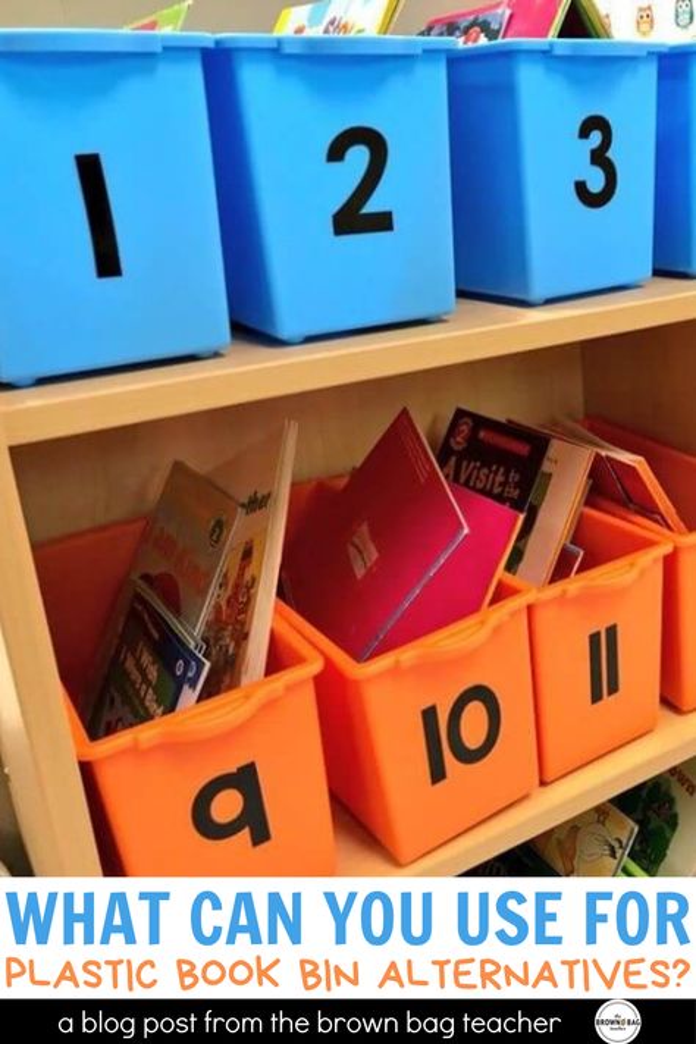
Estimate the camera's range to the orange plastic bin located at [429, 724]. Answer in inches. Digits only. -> 40.5
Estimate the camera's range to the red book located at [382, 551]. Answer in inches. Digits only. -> 45.0
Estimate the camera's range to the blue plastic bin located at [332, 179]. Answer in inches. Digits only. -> 36.2
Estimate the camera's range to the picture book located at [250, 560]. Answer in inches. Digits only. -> 41.6
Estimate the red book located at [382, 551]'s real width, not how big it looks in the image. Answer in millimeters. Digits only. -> 187
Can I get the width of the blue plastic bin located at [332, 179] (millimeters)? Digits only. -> 193
